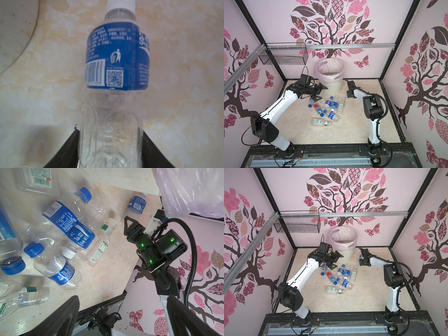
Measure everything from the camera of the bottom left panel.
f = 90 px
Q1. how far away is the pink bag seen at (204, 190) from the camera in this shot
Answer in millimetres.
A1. Approx. 84mm

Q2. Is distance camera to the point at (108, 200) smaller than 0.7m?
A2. Yes

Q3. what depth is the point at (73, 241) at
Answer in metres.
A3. Approx. 0.245m

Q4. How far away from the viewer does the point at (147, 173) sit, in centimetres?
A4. Approx. 12.3cm

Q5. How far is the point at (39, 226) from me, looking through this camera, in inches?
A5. Approx. 8.0in

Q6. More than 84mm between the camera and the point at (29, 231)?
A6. Yes

